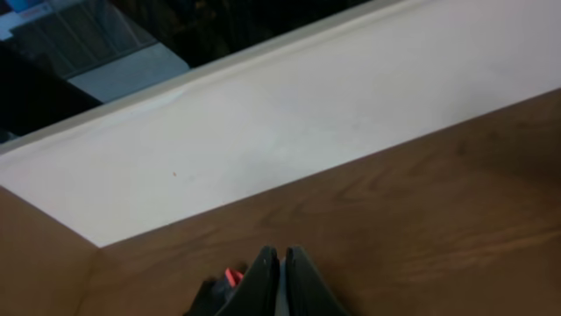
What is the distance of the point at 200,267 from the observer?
2.322 ft

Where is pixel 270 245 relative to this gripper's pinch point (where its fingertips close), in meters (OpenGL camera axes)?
(-0.028, -0.177, -0.597)

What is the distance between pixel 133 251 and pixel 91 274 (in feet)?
0.42

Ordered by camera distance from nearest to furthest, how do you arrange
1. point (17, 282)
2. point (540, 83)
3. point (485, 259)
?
1. point (485, 259)
2. point (17, 282)
3. point (540, 83)

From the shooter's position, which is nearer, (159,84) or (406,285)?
(406,285)

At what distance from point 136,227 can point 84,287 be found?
0.19 m

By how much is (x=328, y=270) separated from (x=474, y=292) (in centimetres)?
26.7

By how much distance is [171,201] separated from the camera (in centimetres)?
78.2

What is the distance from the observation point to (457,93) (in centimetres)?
70.7

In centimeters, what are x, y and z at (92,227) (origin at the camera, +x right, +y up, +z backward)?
(-53.7, -19.6, -79.7)

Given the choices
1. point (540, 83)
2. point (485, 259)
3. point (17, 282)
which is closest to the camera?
point (485, 259)

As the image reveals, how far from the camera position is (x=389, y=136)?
762mm

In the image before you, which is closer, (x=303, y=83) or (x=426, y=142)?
(x=303, y=83)

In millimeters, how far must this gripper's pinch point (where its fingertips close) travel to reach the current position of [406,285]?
551

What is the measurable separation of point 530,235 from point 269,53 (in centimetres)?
61.6

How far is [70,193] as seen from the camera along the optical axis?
0.71 m

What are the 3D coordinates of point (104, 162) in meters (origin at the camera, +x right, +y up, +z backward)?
(-0.418, -0.010, -0.665)

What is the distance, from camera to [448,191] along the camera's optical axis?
2.138ft

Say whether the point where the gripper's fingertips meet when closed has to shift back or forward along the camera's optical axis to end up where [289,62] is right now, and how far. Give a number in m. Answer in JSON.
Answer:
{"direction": "forward", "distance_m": 0.487}

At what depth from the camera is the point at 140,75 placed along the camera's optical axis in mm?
603

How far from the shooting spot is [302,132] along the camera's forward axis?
70.4cm

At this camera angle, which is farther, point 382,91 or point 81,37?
point 382,91

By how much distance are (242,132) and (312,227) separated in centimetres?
28.3

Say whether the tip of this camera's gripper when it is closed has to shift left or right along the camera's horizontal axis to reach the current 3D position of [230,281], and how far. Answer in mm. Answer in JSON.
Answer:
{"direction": "left", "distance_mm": 98}

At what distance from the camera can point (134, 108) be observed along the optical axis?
59.2cm

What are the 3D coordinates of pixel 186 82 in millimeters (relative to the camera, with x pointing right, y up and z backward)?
(-198, 158, -586)

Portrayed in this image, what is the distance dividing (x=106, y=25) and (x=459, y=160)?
0.83 metres
